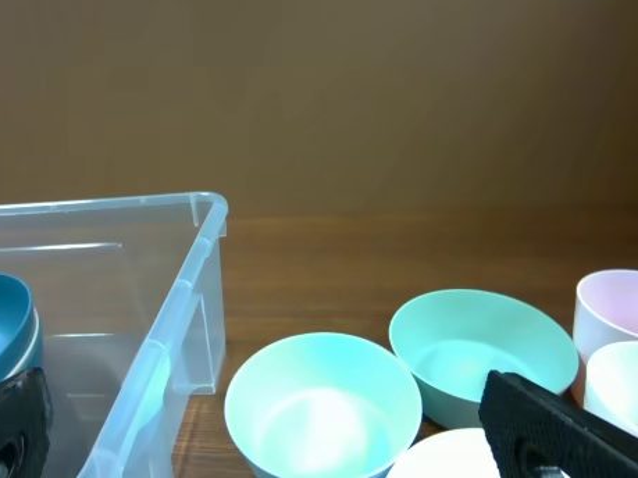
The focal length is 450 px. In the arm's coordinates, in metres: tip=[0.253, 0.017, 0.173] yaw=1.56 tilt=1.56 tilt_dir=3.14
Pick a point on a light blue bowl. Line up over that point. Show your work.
Light blue bowl: pixel (324, 399)
Going straight down, the gripper lands: below the image
Offset right in the image ≈ 0.015 m
Offset up in the image ≈ 0.171 m
Image right, in the arm's axes = (cos(yaw), sin(yaw)) = (cos(1.56), sin(1.56)) = (0.011, 1.000)
Image up, in the arm's axes = (-sin(yaw), cos(yaw)) = (-1.000, 0.011)
Move = offset right × image right + offset up × image up = 0.015 × (0.011, 1.000) + 0.171 × (-1.000, 0.011) = (-0.171, 0.017) m
Goal = tip + move = (0.253, 0.017) + (-0.171, 0.017) = (0.082, 0.034) m
Distance to move = √((-0.171)² + 0.017²) = 0.172 m
Already lined up (within 0.02 m)? 0.172 ≥ 0.02, so no
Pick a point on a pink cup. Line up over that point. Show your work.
Pink cup: pixel (635, 305)
Going straight down, the gripper lands: below the image
Offset right in the image ≈ 0.232 m
Offset up in the image ≈ 0.185 m
Image right, in the arm's axes = (cos(yaw), sin(yaw)) = (cos(1.56), sin(1.56)) = (0.011, 1.000)
Image up, in the arm's axes = (-sin(yaw), cos(yaw)) = (-1.000, 0.011)
Move = offset right × image right + offset up × image up = 0.232 × (0.011, 1.000) + 0.185 × (-1.000, 0.011) = (-0.182, 0.234) m
Goal = tip + move = (0.253, 0.017) + (-0.182, 0.234) = (0.071, 0.251) m
Distance to move = √((-0.182)² + 0.234²) = 0.296 m
Already lined up (within 0.02 m)? 0.296 ≥ 0.02, so no
